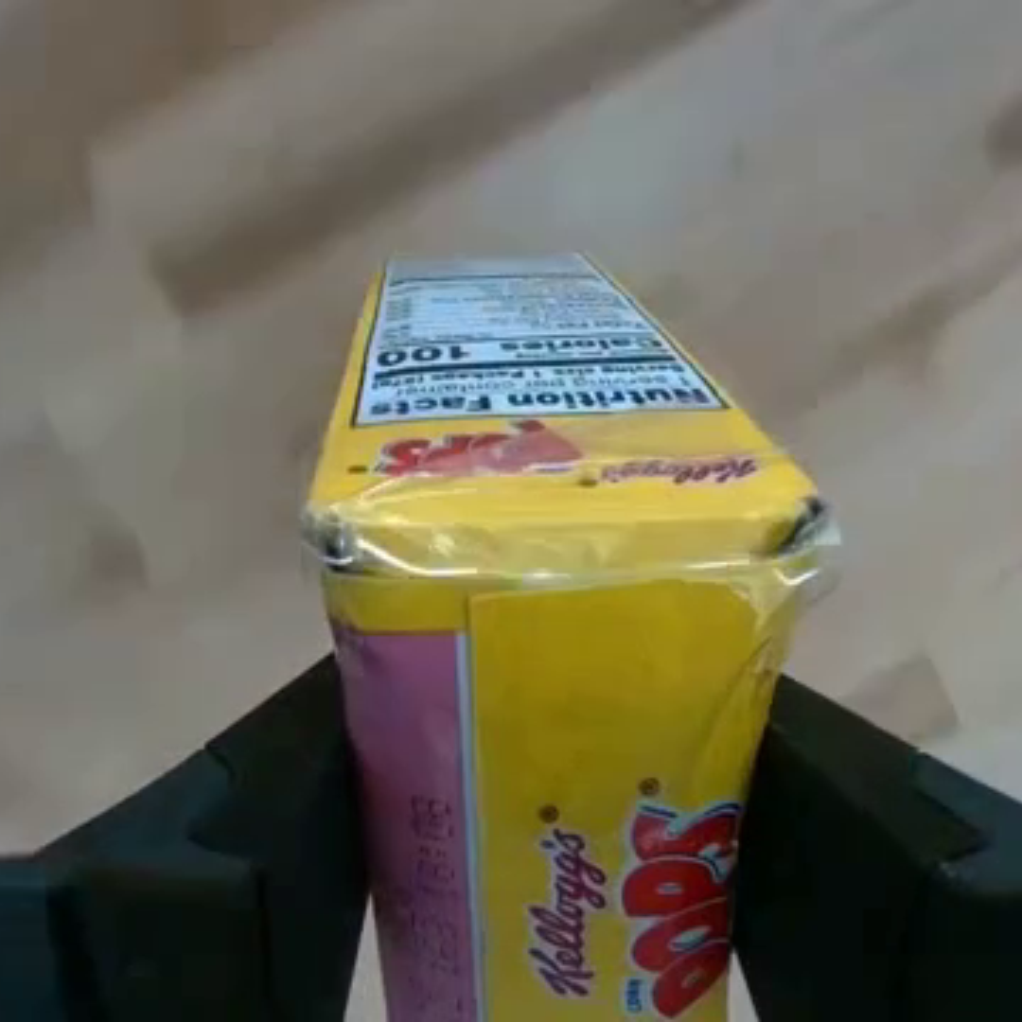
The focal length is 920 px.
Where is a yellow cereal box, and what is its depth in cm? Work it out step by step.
Location: (563, 520)
Opposite edges: (336, 638), (784, 638)
Apparent size = 784 - 336 = 448 px
Physical size ≈ 3.7 cm
Depth = focal length * physical size / apparent size = 920 * 3.7 / 448 = 7.6 cm
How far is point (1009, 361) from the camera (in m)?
0.27
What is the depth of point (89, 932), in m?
0.04
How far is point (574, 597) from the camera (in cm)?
7.2
